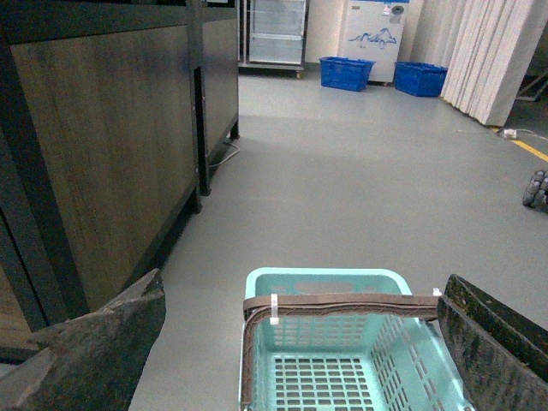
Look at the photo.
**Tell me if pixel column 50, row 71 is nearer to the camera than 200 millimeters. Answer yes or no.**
No

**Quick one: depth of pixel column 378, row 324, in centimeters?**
66.5 centimeters

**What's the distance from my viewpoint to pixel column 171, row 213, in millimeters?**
937 millimeters

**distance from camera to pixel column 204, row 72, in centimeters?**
106.3 centimeters

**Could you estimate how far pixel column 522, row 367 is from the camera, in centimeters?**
7.1 centimeters

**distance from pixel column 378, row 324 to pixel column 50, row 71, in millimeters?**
677 millimeters

